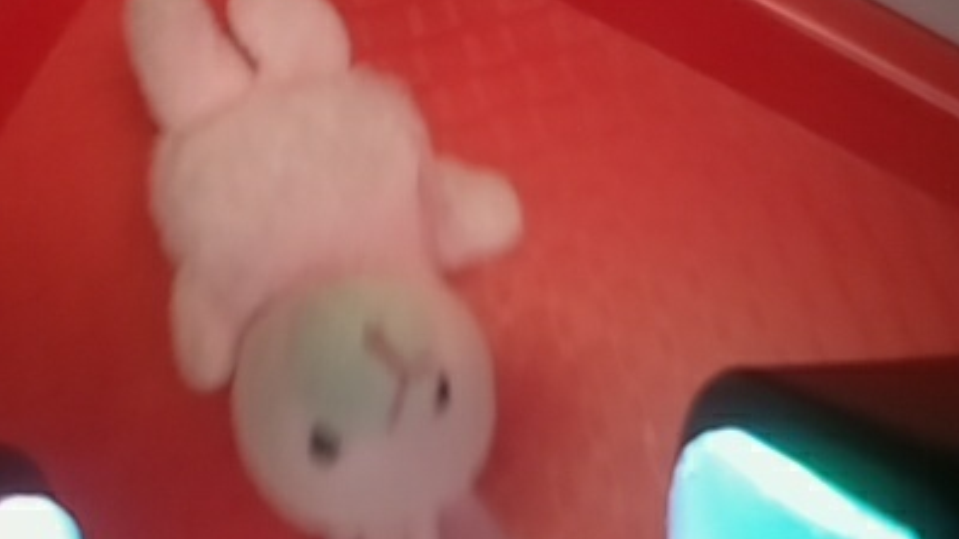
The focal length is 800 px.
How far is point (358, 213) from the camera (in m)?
0.10
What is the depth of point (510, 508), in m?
0.12
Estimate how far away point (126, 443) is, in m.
0.12
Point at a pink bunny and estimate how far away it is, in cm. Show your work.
Location: (312, 216)
Edges: (182, 373), (478, 331)
Apparent size = √((478 - 182)² + (373 - 331)²) = 299 px
True size ≈ 4.2 cm
Distance from the camera = focal length × true size / apparent size = 800 × 4.2 / 299 = 11.2 cm
